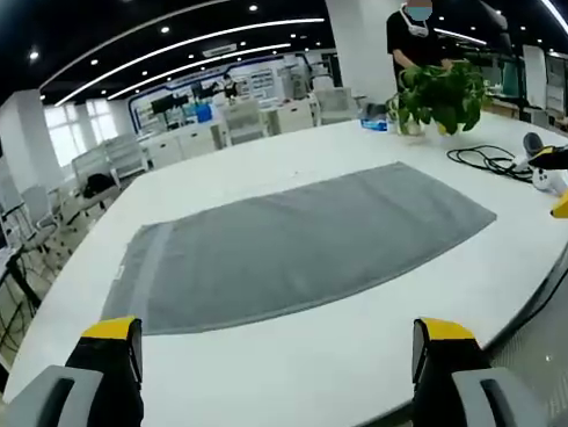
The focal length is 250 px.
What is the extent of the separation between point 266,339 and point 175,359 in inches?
4.38

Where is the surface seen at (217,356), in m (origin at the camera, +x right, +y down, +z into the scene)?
(-0.074, 0.158, 0.231)

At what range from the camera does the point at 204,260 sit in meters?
0.394

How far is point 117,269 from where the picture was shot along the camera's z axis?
0.401 metres

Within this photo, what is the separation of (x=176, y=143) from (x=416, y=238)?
294.1 centimetres

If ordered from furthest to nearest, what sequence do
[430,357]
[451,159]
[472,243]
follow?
[451,159] > [472,243] > [430,357]

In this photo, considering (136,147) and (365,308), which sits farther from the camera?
(136,147)

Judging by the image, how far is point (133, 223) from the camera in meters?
0.579

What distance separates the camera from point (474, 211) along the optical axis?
36.2 centimetres

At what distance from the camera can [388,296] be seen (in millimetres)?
264

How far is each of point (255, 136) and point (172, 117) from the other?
360.2 centimetres

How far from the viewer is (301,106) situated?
106.69 inches

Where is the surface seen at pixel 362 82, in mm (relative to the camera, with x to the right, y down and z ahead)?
(1177, -1971, 3205)

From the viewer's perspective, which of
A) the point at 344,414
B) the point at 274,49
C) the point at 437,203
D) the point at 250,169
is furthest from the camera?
the point at 274,49

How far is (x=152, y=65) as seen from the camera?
4.827 m

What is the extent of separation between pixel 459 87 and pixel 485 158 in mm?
235

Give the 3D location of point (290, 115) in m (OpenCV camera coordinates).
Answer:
(0.071, -1.157, 2.746)

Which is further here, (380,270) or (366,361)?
(380,270)

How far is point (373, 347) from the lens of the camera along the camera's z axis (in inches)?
8.29

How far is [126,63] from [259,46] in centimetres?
332.1

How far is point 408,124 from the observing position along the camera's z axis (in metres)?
0.781

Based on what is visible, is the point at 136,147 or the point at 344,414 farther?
the point at 136,147

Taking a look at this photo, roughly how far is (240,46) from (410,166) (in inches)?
248.03
